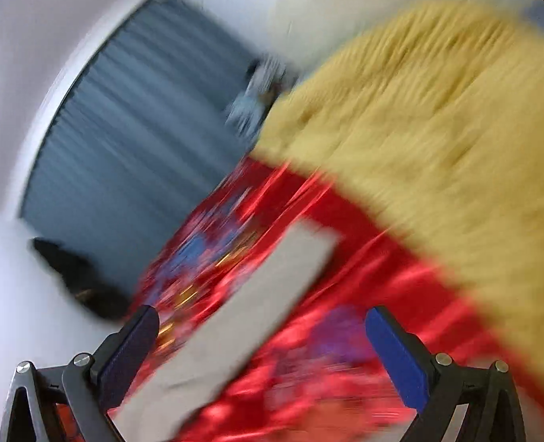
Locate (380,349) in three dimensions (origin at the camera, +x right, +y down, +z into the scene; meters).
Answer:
(0.048, 0.055, 0.087)

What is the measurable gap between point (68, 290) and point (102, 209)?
3.302ft

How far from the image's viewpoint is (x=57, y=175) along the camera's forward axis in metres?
1.935

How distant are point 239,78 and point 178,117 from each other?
0.709 metres

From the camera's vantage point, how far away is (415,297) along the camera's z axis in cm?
20.3

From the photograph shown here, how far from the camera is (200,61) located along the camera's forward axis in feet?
6.425

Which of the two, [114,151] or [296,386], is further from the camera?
[114,151]

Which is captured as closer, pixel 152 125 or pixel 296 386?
pixel 296 386

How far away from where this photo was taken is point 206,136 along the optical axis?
2.115m

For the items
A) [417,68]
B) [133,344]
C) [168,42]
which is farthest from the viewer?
[168,42]

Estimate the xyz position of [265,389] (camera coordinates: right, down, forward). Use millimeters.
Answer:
(-6, 215, 260)

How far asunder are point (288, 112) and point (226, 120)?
142.5 cm

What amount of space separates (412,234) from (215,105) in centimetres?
223.7

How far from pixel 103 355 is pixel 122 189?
2.603m

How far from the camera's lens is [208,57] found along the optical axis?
1.966m

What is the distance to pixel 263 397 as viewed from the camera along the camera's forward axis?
0.251 m

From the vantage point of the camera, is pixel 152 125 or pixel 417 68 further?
pixel 152 125

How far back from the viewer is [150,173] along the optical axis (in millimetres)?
2192

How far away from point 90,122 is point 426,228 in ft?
9.321

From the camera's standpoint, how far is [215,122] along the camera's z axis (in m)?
2.082

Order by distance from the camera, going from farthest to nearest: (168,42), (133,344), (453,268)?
(168,42) → (453,268) → (133,344)

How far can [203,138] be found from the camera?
2.119 m

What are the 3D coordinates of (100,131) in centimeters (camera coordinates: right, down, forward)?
(-174.5, -96.2, 194.6)
